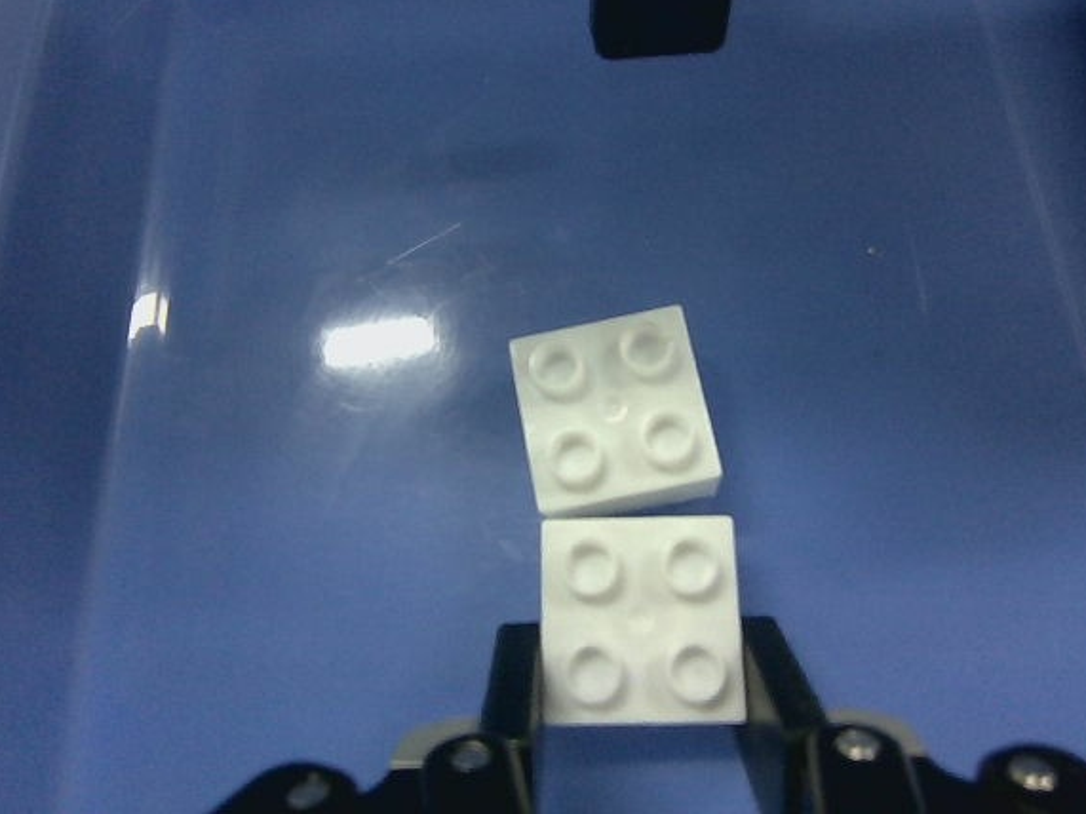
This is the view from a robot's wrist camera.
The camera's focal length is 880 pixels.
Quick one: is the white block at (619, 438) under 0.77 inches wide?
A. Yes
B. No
B.
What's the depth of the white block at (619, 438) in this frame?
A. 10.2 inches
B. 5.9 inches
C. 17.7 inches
B.
